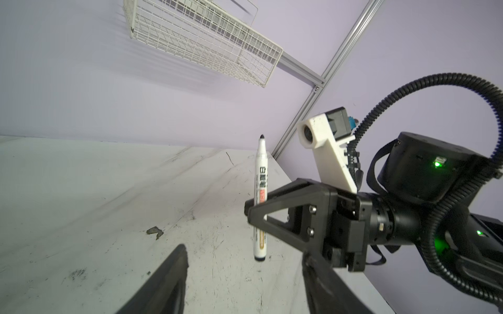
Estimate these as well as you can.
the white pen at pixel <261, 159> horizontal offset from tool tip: 1.7 centimeters to the right
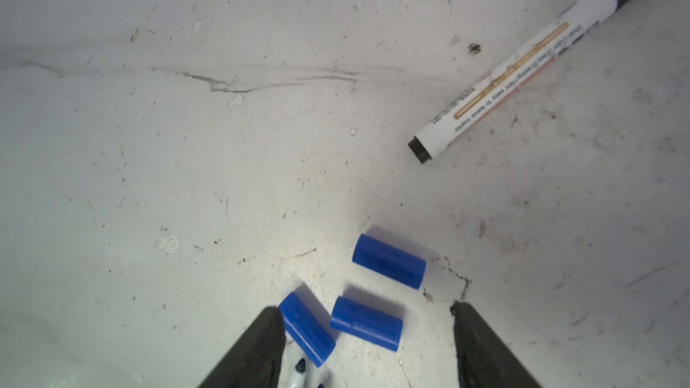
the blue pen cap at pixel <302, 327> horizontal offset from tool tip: 2.9 centimeters to the left
